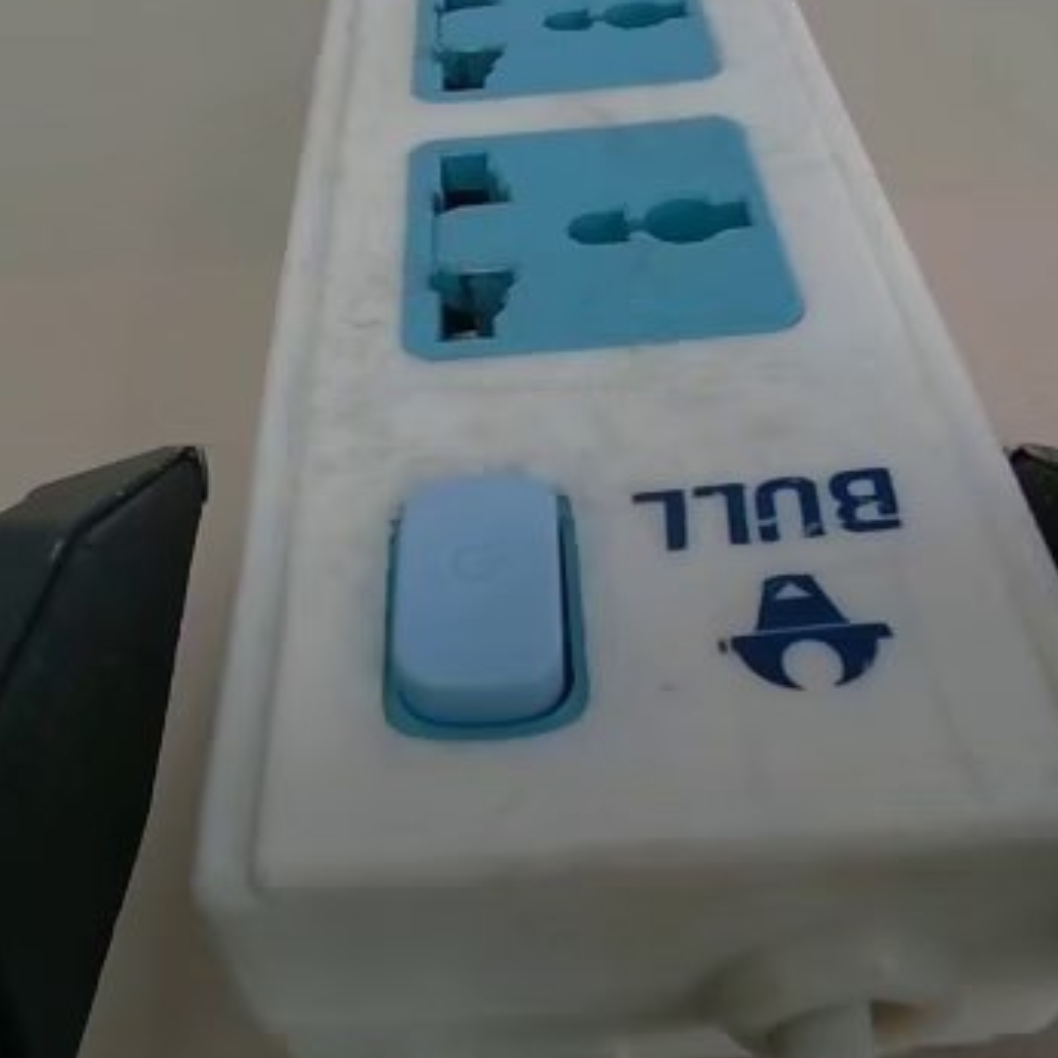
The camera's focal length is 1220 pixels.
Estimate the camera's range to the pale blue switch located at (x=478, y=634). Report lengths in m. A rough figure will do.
0.07 m, roughly.
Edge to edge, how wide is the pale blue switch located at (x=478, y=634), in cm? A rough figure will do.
Something like 1 cm.
